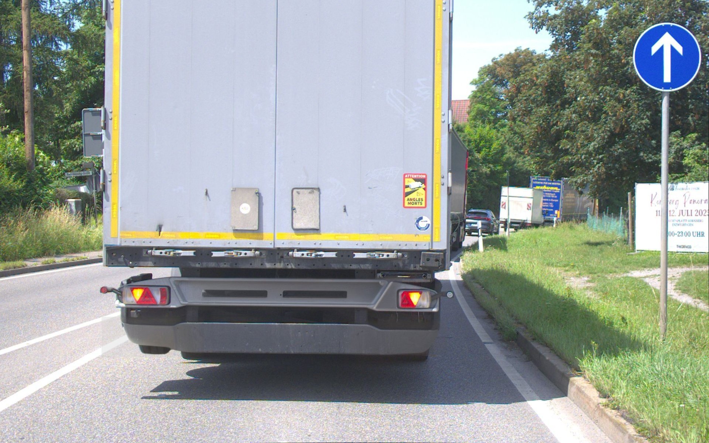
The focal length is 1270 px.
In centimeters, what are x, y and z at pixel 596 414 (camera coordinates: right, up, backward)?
(170, -136, -879)

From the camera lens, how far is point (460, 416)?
8962mm

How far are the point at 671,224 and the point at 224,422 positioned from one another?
25.9 metres

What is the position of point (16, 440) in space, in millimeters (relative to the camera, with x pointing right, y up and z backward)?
(-2114, -1397, -7968)

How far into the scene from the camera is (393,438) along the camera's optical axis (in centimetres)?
819

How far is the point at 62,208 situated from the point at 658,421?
2835 centimetres

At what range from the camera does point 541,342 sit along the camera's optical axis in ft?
41.2

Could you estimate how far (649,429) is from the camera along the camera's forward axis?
24.3ft

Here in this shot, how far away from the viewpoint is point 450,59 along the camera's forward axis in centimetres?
908

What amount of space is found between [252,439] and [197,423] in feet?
2.61

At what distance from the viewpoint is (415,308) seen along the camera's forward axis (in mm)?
9262

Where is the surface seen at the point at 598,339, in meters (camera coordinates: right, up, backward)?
(2.28, -1.13, -11.70)

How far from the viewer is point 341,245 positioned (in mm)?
9136

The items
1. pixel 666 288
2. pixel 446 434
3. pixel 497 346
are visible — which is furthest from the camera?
pixel 666 288

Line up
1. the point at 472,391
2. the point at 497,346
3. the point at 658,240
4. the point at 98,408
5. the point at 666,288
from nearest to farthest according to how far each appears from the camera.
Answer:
the point at 98,408, the point at 472,391, the point at 497,346, the point at 666,288, the point at 658,240

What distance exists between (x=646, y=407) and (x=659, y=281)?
18.2 metres

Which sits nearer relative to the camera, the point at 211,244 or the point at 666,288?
the point at 211,244

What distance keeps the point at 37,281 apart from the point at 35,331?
8564 mm

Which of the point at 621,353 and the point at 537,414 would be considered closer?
the point at 537,414

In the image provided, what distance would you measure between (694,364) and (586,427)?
1.49 m

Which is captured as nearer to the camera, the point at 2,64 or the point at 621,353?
the point at 621,353

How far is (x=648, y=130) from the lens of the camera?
35878mm

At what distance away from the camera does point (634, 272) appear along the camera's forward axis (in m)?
28.1
